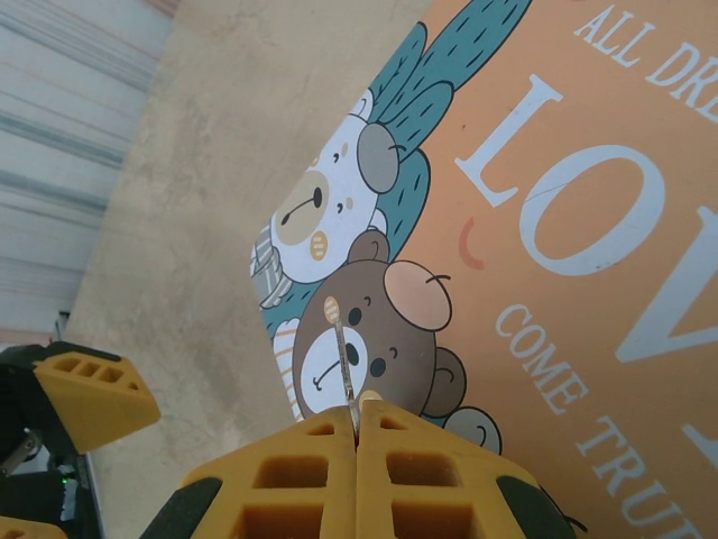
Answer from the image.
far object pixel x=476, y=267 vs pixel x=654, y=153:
pixel x=476, y=267
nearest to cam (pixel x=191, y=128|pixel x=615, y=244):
pixel x=615, y=244
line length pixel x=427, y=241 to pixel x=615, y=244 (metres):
0.040
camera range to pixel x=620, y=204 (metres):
0.074
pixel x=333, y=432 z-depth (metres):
0.080
